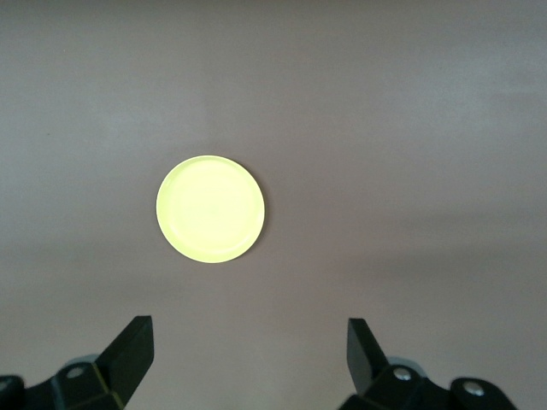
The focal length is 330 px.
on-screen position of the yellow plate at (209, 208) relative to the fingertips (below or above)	Above.
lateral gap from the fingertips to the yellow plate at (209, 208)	Left: 9.8 cm.
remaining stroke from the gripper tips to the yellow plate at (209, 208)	40.7 cm.
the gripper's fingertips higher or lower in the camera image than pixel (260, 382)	Higher.
